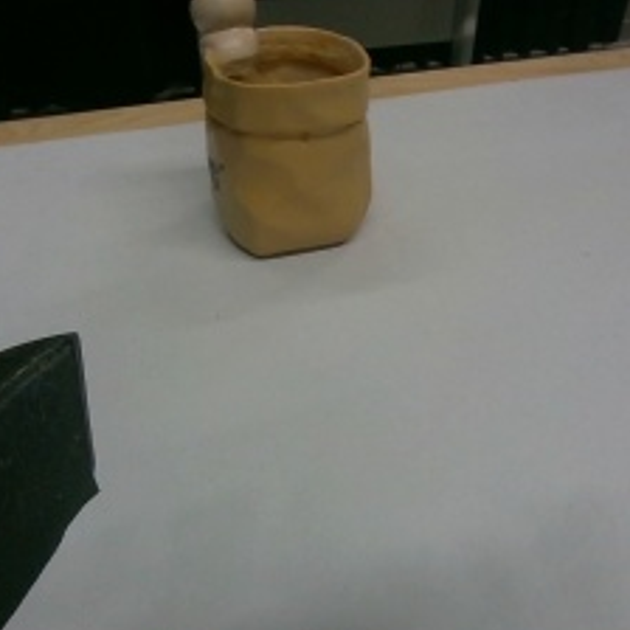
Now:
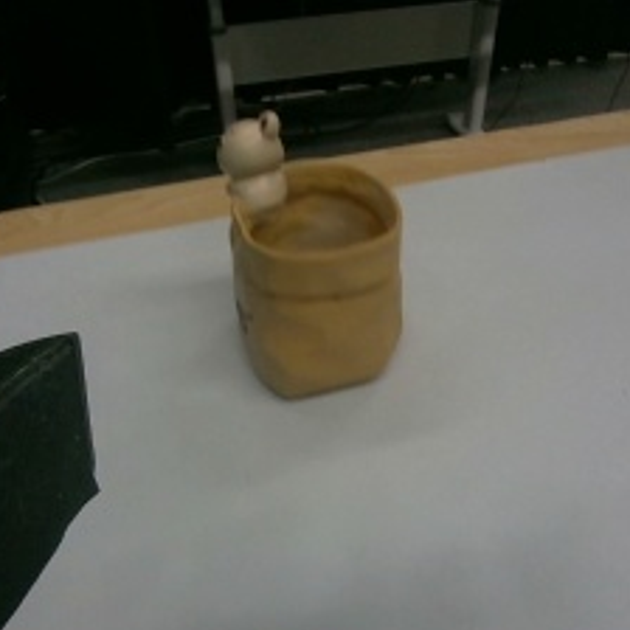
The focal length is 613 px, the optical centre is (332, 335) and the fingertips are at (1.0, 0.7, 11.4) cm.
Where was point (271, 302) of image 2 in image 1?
[240, 141]
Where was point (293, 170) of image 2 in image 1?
[266, 34]
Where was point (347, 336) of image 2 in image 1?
[316, 183]
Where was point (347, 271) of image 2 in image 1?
[315, 105]
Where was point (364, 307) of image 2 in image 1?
[332, 152]
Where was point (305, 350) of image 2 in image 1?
[275, 196]
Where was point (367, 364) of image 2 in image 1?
[337, 222]
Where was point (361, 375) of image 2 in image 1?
[332, 238]
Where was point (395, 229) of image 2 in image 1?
[361, 70]
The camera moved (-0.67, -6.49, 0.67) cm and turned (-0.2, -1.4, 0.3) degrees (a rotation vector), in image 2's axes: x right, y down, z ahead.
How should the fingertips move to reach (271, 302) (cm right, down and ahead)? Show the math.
Match in image 1: (240, 141)
Lens distortion: small
Without the rotation = (240, 141) rotated by (0.2, 1.4, -0.3) degrees = (254, 140)
Shift in y = 140 - 302 = -162 px
Pixels from centre = 140 - 335 = -195 px
Depth = (focal length * move down - pixels from centre * move ahead) / shift = (613 * (-6.49) - (-195) * 0.67) / (-162) = (-3978.37 - (-130.65)) / (-162) = -3847.72 / (-162) = 23.8 cm
Right of the camera = (x - centre x) * depth / focal length = (271 - 332) * 23.8 / 613 = -2.4 cm
Down from the camera = (y - centre y) * depth / focal length = (302 - 335) * 23.8 / 613 = -1.3 cm
Offset = (right, down, depth) - fingertips = (-2.4, -1.3, 23.8) - (1.0, 0.7, 11.4) = (-3.4, -2.0, 12.4) cm
If I closed now, would that point be between the fingertips? no
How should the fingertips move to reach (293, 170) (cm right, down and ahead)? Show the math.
Match in image 1: (266, 34)
Lens distortion: small
Without the rotation = (266, 34) rotated by (0.2, 1.4, -0.3) degrees = (279, 32)
Shift in y = 32 - 170 = -138 px
Pixels from centre = 32 - 335 = -303 px
Depth = (focal length * move down - pixels from centre * move ahead) / shift = (613 * (-6.49) - (-303) * 0.67) / (-138) = (-3978.37 - (-203.01)) / (-138) = -3775.36 / (-138) = 27.4 cm
Right of the camera = (x - centre x) * depth / focal length = (293 - 332) * 27.4 / 613 = -1.7 cm
Down from the camera = (y - centre y) * depth / focal length = (170 - 335) * 27.4 / 613 = -7.4 cm
Offset = (right, down, depth) - fingertips = (-1.7, -7.4, 27.4) - (1.0, 0.7, 11.4) = (-2.7, -8.1, 16.0) cm
If I closed now, would that point be between the fingertips? no
